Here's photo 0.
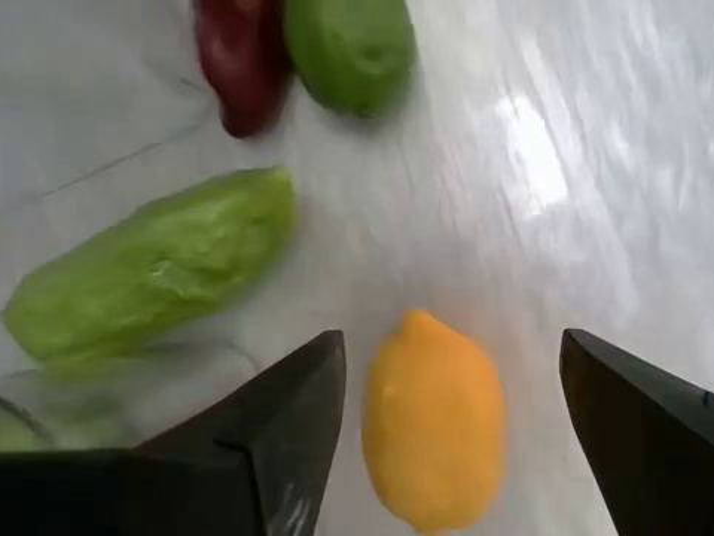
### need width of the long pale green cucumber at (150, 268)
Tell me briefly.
Roughly 4.3 cm.

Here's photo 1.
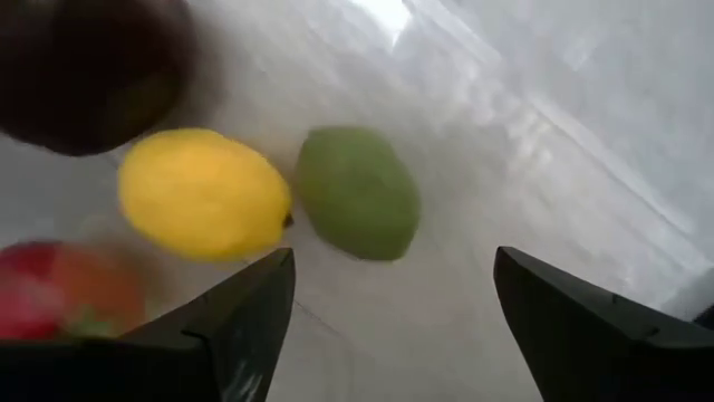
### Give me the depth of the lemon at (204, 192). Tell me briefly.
It's 12.1 cm away.

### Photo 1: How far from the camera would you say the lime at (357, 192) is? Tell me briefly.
It's about 17.1 cm away.

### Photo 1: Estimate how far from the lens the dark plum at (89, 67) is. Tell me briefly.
Its depth is about 11.0 cm.

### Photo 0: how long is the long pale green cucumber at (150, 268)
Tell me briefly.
Probably 11.4 cm.

